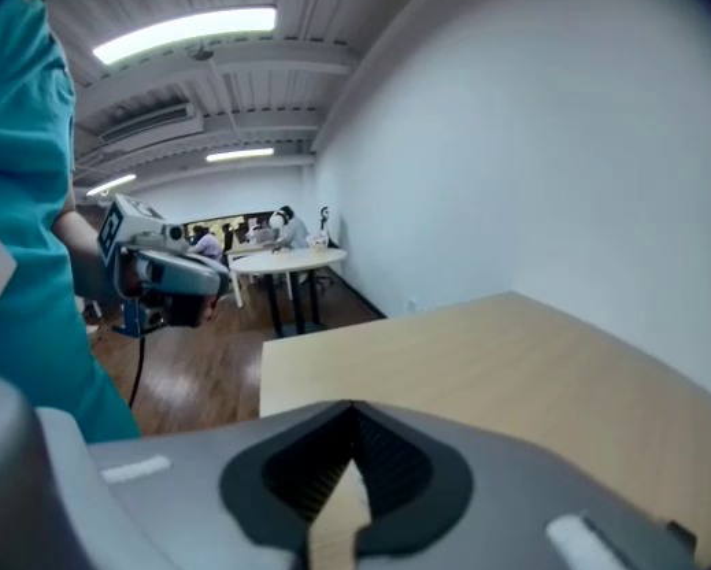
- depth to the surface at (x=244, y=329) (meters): 1.979
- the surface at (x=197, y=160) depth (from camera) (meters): 3.430
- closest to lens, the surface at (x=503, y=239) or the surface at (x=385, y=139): surface at (x=503, y=239)
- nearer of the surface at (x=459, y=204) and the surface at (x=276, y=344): surface at (x=276, y=344)
